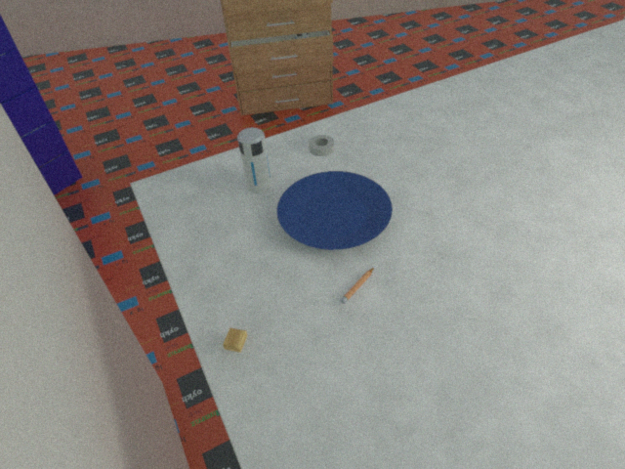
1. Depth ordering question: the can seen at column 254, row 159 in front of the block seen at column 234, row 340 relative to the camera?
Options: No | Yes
No
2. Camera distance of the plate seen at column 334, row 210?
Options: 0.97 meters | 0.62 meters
0.97 meters
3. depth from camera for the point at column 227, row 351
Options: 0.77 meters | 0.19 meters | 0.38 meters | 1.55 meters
0.77 meters
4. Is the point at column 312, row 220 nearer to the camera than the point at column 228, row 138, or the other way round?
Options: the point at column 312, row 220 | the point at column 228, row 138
the point at column 312, row 220
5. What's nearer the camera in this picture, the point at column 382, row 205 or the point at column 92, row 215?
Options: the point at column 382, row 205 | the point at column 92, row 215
the point at column 382, row 205
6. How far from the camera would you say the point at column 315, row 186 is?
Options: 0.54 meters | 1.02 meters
1.02 meters
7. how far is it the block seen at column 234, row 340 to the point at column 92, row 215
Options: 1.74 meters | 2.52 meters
1.74 meters
